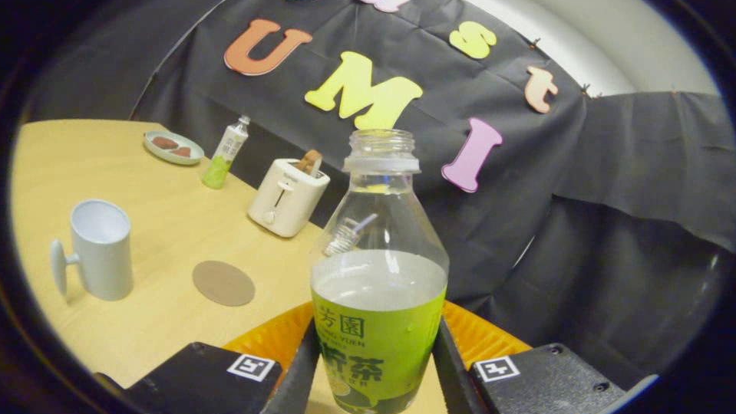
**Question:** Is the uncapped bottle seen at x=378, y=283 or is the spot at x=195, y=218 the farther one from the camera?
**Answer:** the spot at x=195, y=218

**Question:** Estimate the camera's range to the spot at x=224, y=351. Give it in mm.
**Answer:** 66 millimeters

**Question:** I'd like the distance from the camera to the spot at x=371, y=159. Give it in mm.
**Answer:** 98 millimeters

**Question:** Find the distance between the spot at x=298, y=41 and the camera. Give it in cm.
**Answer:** 70.2 centimeters

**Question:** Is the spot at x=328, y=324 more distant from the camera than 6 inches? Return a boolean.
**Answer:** false

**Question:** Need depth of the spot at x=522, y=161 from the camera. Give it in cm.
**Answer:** 84.9 centimeters

